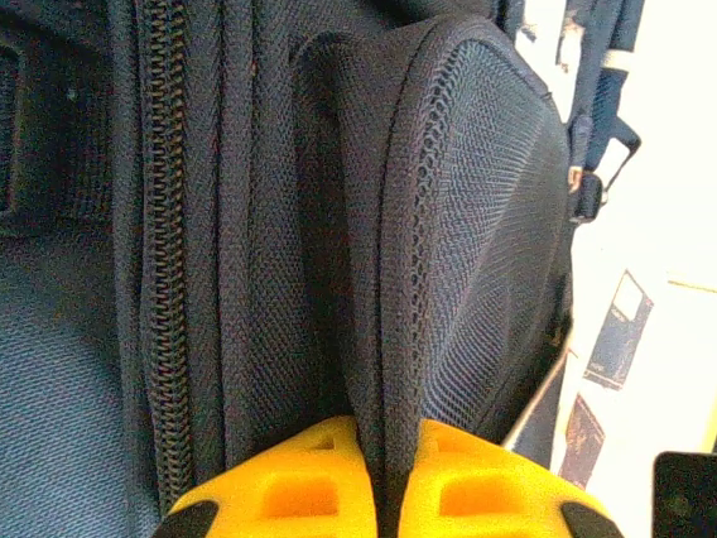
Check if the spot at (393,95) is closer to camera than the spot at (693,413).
Yep.
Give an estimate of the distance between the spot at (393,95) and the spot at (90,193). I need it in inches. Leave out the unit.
2.2
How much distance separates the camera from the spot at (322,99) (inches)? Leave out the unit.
3.7
